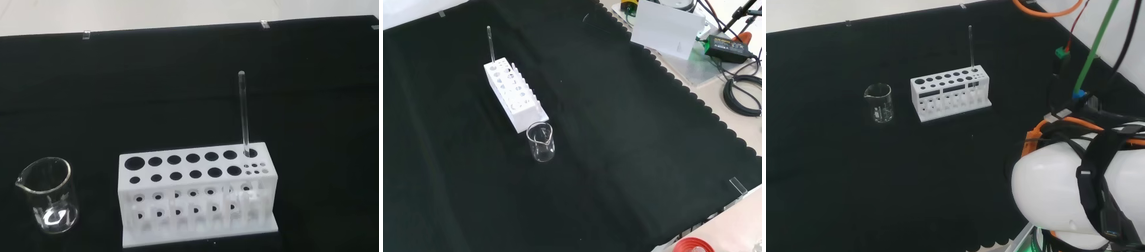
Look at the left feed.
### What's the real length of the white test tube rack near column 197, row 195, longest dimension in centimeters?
Maybe 22.7cm.

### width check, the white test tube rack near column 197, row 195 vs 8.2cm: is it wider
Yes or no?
yes

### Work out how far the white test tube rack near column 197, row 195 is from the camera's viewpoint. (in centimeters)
Maybe 59.2cm.

